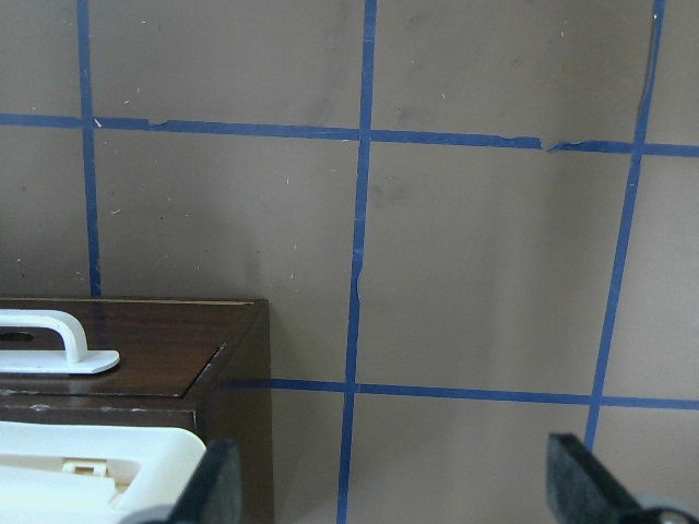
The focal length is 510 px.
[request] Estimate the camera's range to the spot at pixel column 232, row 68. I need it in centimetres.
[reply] The z-distance from the camera to the spot at pixel column 232, row 68 is 43.3 centimetres.
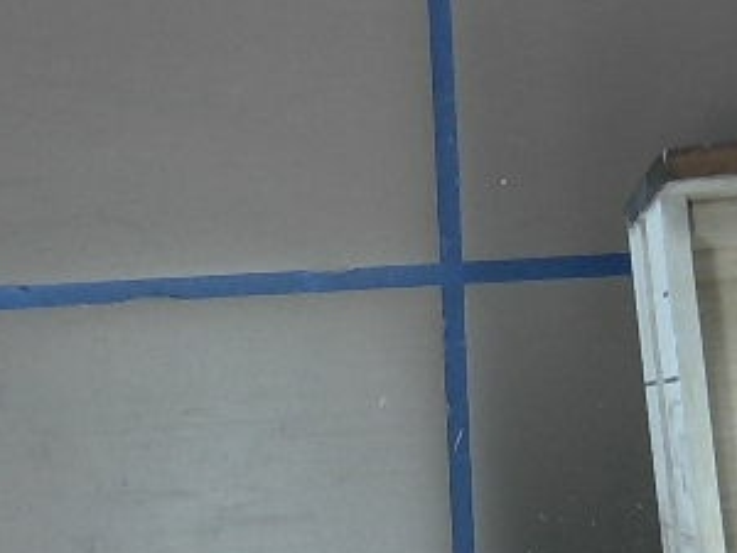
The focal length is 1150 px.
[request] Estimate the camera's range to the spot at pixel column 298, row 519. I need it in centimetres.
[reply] The z-distance from the camera to the spot at pixel column 298, row 519 is 51.1 centimetres.
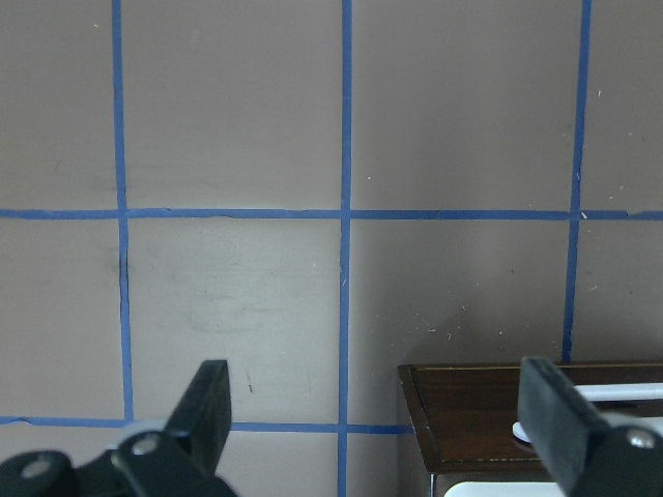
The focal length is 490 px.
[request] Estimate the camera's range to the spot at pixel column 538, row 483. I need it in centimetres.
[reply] The z-distance from the camera to the spot at pixel column 538, row 483 is 31.1 centimetres.
